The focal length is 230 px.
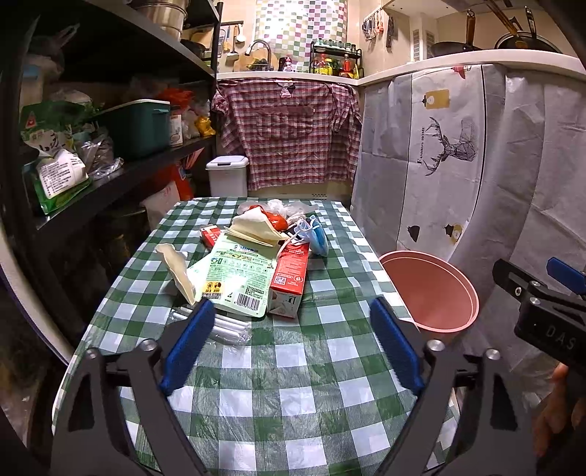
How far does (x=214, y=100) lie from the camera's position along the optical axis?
3.209 feet

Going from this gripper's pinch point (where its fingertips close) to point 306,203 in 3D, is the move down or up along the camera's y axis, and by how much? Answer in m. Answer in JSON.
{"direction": "up", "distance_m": 0.136}

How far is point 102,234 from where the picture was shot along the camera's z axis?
0.462 meters

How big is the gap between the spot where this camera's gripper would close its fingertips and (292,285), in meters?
0.135

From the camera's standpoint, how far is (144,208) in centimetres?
54.3

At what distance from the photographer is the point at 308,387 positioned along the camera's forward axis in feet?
0.638

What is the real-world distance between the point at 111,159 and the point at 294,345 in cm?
52.8

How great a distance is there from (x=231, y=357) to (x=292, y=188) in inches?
48.52

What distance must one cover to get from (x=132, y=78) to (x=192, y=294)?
835 mm

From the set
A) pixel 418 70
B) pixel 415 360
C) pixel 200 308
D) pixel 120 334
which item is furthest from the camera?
pixel 418 70

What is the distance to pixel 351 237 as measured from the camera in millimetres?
474

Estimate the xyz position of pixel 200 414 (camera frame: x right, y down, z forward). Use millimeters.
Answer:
(-89, 170, 154)

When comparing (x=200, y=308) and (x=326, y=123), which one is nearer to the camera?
(x=200, y=308)

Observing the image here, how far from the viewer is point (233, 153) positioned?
1178 millimetres

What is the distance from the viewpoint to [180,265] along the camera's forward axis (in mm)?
260

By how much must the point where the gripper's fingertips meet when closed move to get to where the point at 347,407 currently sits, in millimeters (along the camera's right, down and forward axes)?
(53, 133, 42)

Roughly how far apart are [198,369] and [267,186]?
119.1 cm

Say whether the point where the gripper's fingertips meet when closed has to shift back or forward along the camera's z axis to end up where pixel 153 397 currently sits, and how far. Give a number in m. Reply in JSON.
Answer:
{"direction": "back", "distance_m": 0.087}

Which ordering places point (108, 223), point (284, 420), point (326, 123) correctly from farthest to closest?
point (326, 123)
point (108, 223)
point (284, 420)

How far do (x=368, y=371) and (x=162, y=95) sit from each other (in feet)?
3.147

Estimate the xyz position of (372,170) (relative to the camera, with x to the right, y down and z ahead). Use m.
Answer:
(0.381, -0.328, 1.008)

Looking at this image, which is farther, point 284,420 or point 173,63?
point 173,63

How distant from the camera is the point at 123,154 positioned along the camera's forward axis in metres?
0.438

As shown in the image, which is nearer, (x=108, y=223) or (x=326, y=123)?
(x=108, y=223)

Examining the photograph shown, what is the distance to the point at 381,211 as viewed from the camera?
0.941 m

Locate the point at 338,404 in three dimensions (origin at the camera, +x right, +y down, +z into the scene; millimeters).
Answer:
(45, 164, 176)

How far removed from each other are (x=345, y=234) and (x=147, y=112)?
590mm
